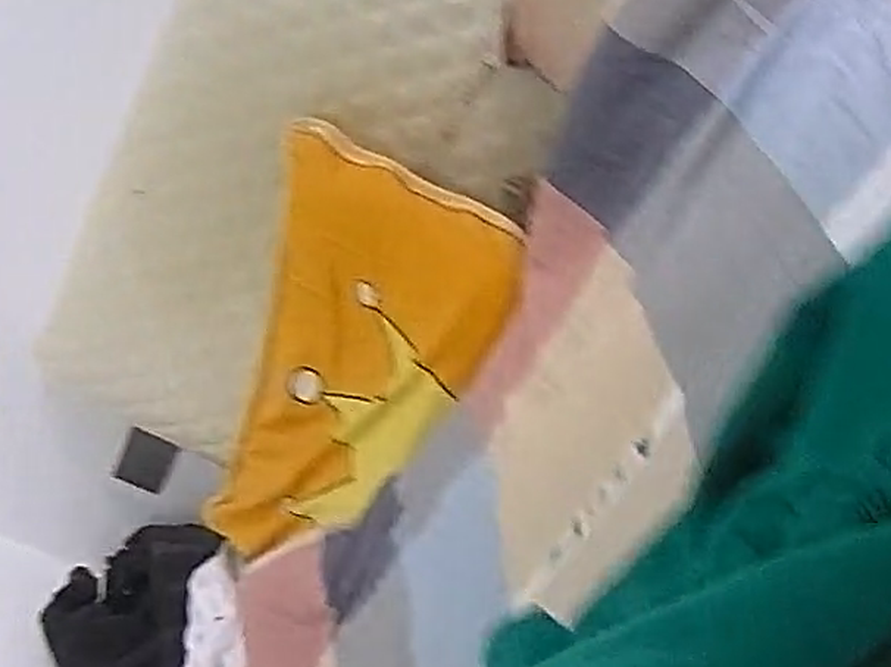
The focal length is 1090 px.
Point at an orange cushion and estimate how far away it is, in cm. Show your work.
Location: (365, 348)
Edges: (337, 528), (411, 171)
Size in the image = √((411 − 337)² + (528 − 171)²) = 365 px
True size ≈ 44.1 cm
Depth = focal length × true size / size in the image = 1090 × 44.1 / 365 = 131.7 cm
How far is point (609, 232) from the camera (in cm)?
95.7
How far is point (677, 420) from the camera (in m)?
0.763
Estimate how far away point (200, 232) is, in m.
1.426
